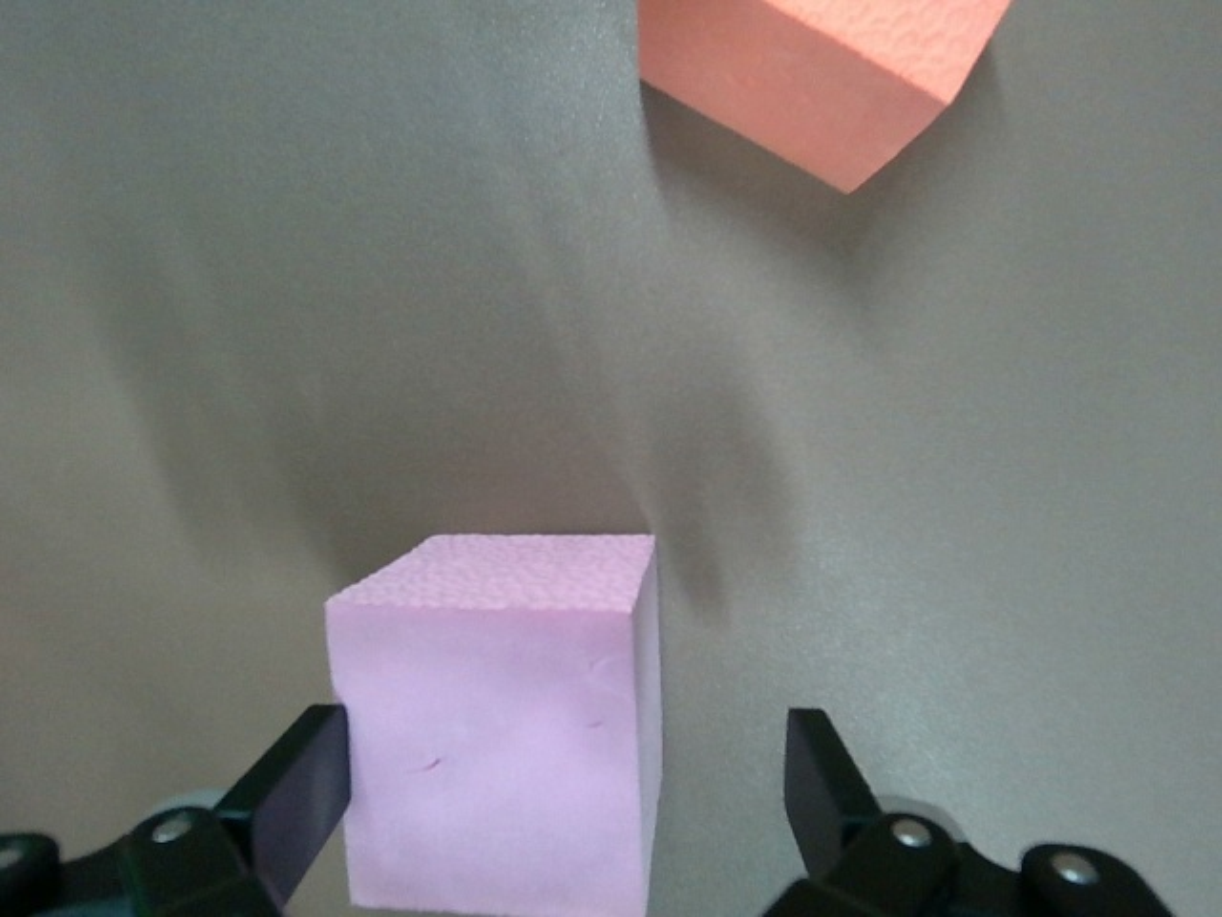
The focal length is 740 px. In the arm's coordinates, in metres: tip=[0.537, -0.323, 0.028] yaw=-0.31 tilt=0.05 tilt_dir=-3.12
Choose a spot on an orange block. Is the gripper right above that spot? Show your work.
Orange block: pixel (821, 79)
Where the gripper would land: (570, 746)
Gap right in the picture ≈ 0.052 m
Gap up in the picture ≈ 0.134 m
Picture right, in the arm's axes = (cos(yaw), sin(yaw)) = (cos(-0.31), sin(-0.31)) = (0.952, -0.305)
Picture up, in the arm's axes = (-sin(yaw), cos(yaw)) = (0.305, 0.952)
Move = gap right × picture right + gap up × picture up = 0.052 × (0.952, -0.305) + 0.134 × (0.305, 0.952) = (0.090, 0.112) m
Target = tip + move = (0.537, -0.323) + (0.090, 0.112) = (0.627, -0.211) m
Length of the move = √(0.090² + 0.112²) = 0.144 m
Lined up (within 0.02 m)? 0.144 ≥ 0.02, so no
